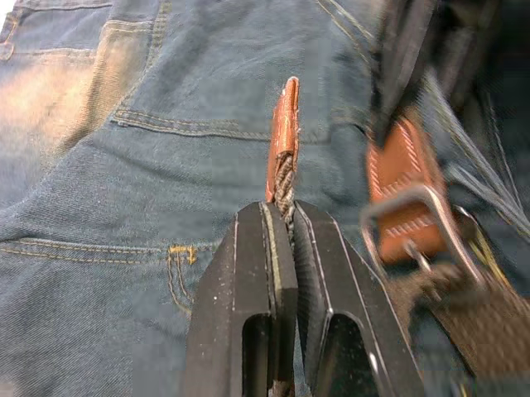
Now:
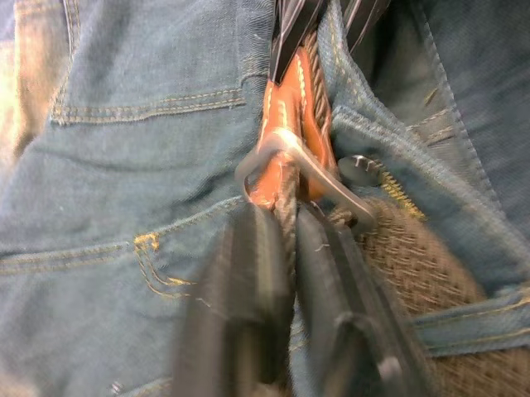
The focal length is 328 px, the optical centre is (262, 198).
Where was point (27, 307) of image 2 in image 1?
[33, 296]
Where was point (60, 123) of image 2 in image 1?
[119, 123]
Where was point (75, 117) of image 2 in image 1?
[135, 120]
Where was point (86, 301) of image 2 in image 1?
[98, 302]
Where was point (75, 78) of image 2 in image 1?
[144, 87]
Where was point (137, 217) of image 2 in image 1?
[175, 227]
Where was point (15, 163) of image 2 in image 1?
[65, 152]
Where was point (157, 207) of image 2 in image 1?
[199, 220]
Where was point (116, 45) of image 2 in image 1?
[188, 68]
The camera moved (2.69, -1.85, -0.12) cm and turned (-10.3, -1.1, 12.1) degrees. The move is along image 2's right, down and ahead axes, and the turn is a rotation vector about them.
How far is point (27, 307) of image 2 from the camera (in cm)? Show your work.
Same point in image 1: (33, 296)
Lens distortion: small
Corrected for the turn = (33, 296) rotated by (10.3, 1.1, -12.1) degrees = (71, 276)
Parallax in x = 71 − 27 = 44 px
Pixels from centre = 71 − 262 = -191 px
Depth = (focal length × move right − pixels from centre × move ahead) / parallax = (328 × 2.69 − (-191) × (-0.12)) / 44 = (882.32 − 22.92) / 44 = 859.4 / 44 = 19.5 cm
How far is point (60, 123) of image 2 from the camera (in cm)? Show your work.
Same point in image 1: (119, 123)
Lens distortion: small
Corrected for the turn = (119, 123) rotated by (10.3, 1.1, -12.1) degrees = (100, 92)
Parallax in x = 100 − 60 = 40 px
Pixels from centre = 100 − 262 = -162 px
Depth = (focal length × move right − pixels from centre × move ahead) / parallax = (328 × 2.69 − (-162) × (-0.12)) / 40 = (882.32 − 19.44) / 40 = 862.88 / 40 = 21.6 cm
